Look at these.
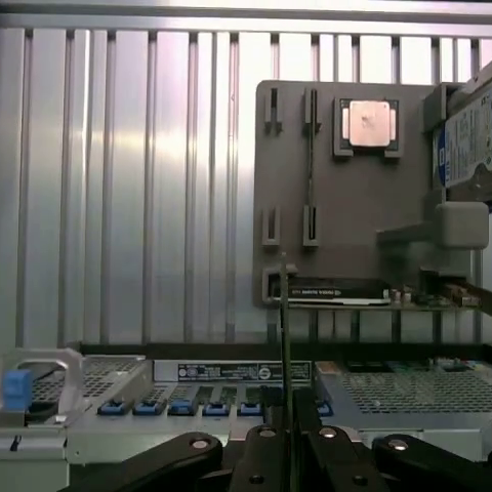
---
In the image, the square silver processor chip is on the right.
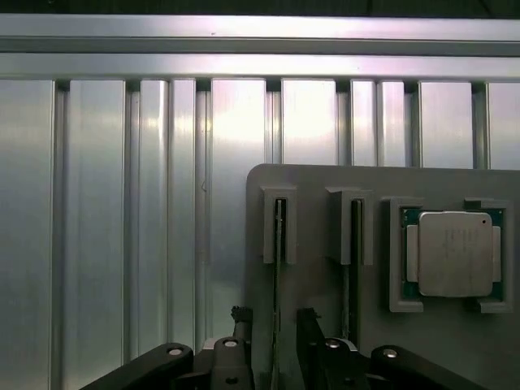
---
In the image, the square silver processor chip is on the right.
